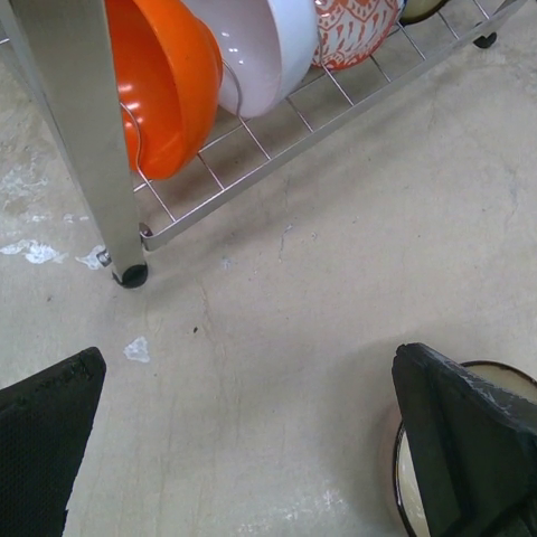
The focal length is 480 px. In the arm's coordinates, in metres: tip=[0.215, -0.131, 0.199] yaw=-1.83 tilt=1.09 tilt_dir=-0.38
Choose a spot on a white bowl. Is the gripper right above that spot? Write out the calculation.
White bowl: pixel (263, 28)
Going straight down, the gripper lands at: (208, 375)
Gap right in the picture ≈ 0.012 m
Gap up in the picture ≈ 0.175 m
Picture right, in the arm's axes = (cos(yaw), sin(yaw)) = (cos(-1.83), sin(-1.83)) = (-0.256, -0.967)
Picture up, in the arm's axes = (-sin(yaw), cos(yaw)) = (0.967, -0.256)
Move = gap right × picture right + gap up × picture up = 0.012 × (-0.256, -0.967) + 0.175 × (0.967, -0.256) = (0.166, -0.056) m
New position = tip + move = (0.215, -0.131) + (0.166, -0.056) = (0.381, -0.187) m
Length of the move = √(0.166² + (-0.056)²) = 0.175 m
Lined up (within 0.02 m)? 0.175 ≥ 0.02, so no
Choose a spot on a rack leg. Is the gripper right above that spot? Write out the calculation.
Rack leg: pixel (56, 30)
Going straight down, the gripper lands at: (208, 375)
Gap right in the picture ≈ -0.054 m
Gap up in the picture ≈ 0.061 m
Picture right, in the arm's axes = (cos(yaw), sin(yaw)) = (cos(-1.83), sin(-1.83)) = (-0.256, -0.967)
Picture up, in the arm's axes = (-sin(yaw), cos(yaw)) = (0.967, -0.256)
Move = gap right × picture right + gap up × picture up = -0.054 × (-0.256, -0.967) + 0.061 × (0.967, -0.256) = (0.073, 0.037) m
New position = tip + move = (0.215, -0.131) + (0.073, 0.037) = (0.288, -0.094) m
Length of the move = √(0.073² + 0.037²) = 0.082 m
Lined up (within 0.02 m)? 0.082 ≥ 0.02, so no
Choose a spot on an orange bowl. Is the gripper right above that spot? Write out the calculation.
Orange bowl: pixel (158, 81)
Going straight down, the gripper lands at: (208, 375)
Gap right in the picture ≈ -0.042 m
Gap up in the picture ≈ 0.158 m
Picture right, in the arm's axes = (cos(yaw), sin(yaw)) = (cos(-1.83), sin(-1.83)) = (-0.256, -0.967)
Picture up, in the arm's axes = (-sin(yaw), cos(yaw)) = (0.967, -0.256)
Move = gap right × picture right + gap up × picture up = -0.042 × (-0.256, -0.967) + 0.158 × (0.967, -0.256) = (0.164, 0.000) m
New position = tip + move = (0.215, -0.131) + (0.164, 0.000) = (0.379, -0.131) m
Length of the move = √(0.164² + 0.000²) = 0.164 m
Lined up (within 0.02 m)? 0.164 ≥ 0.02, so no
